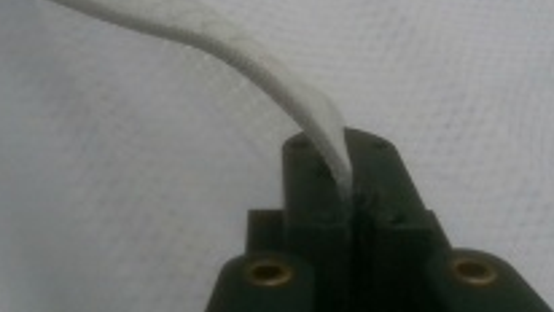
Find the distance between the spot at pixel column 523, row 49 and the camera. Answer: Close to 0.286 metres.
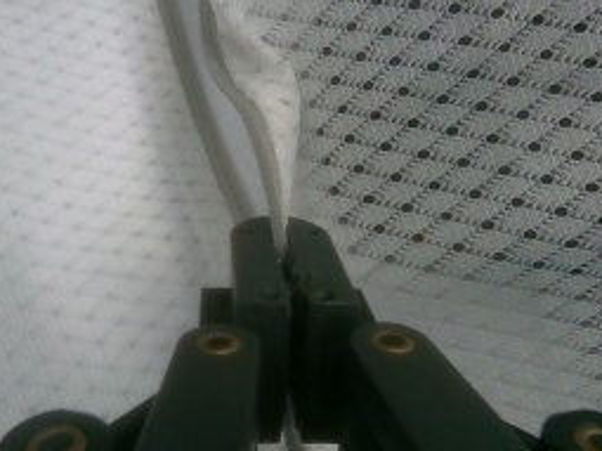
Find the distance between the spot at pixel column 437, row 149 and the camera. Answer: Close to 0.146 metres.
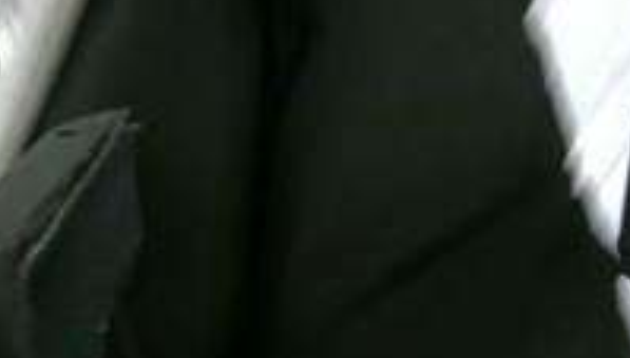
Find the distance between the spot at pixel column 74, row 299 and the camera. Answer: Close to 0.078 metres.
